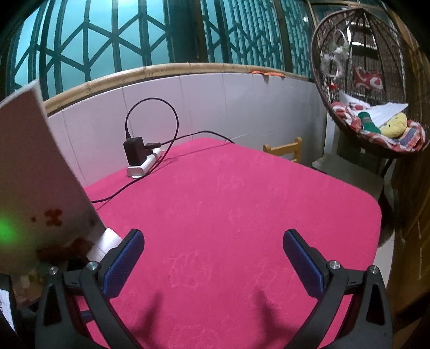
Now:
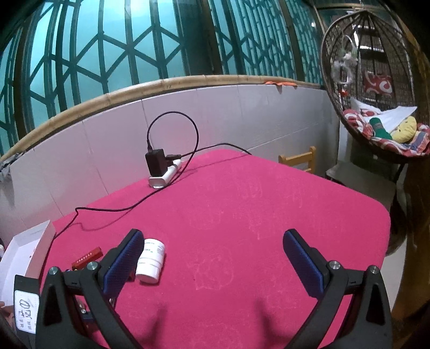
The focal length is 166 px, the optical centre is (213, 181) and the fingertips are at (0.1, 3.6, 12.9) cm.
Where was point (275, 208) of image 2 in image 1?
[258, 201]
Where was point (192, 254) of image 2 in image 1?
[169, 248]
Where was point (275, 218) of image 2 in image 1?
[258, 210]
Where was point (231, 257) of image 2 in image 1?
[210, 252]
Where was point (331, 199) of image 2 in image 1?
[319, 190]
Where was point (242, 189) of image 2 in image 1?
[224, 180]
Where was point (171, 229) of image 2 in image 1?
[148, 221]
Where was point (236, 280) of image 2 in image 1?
[214, 277]
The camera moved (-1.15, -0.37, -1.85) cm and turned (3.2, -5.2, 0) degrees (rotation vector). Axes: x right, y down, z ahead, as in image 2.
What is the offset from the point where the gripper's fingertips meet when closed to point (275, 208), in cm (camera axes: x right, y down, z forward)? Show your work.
Match in image 1: (258, 201)
Lens distortion: small
Corrected for the turn = (258, 201) rotated by (-3.2, 5.2, 0) degrees = (275, 211)
Shift in y = 211 - 208 = 3 px, too small to triangulate
Depth by eye ≈ 28.4 cm
Right of the camera ≈ 11.3 cm
Down from the camera ≈ 5.0 cm
From the fingertips = (right, down, depth) - fingertips = (11.3, 5.0, 28.4) - (0.1, 3.6, 12.9) = (11.2, 1.4, 15.5) cm
Between the fingers? no
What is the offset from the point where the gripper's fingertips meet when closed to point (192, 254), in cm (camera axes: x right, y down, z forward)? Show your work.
Match in image 1: (169, 248)
Lens distortion: small
Corrected for the turn = (169, 248) rotated by (-3.2, 5.2, 0) degrees = (184, 258)
Shift in x = 184 - 192 = -8 px, too small to triangulate
Depth by eye ≈ 23.1 cm
Right of the camera ≈ -3.1 cm
Down from the camera ≈ 11.0 cm
From the fingertips = (right, down, depth) - fingertips = (-3.1, 11.0, 23.1) - (0.1, 3.6, 12.9) = (-3.2, 7.4, 10.2) cm
Between the fingers? no
